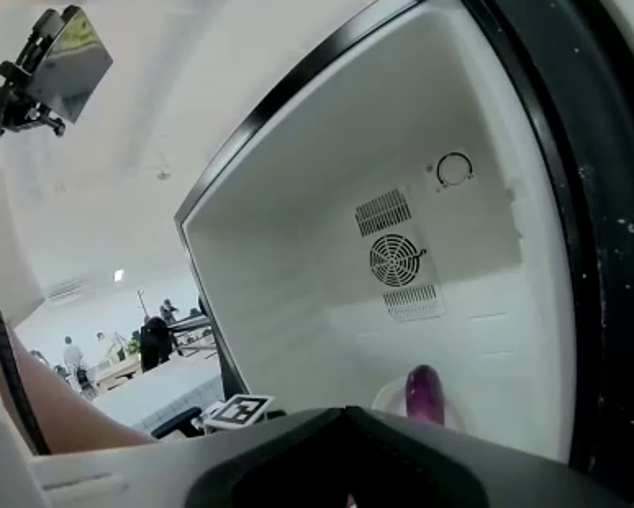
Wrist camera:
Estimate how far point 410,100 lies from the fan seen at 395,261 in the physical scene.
Around 22.3 cm.
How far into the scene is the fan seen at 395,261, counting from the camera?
35.9 cm, roughly.
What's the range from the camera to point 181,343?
Looks like 231.7 cm.
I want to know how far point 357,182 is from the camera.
Looks like 36.2 cm.
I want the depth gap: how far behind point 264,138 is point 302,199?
15.9 cm, approximately.
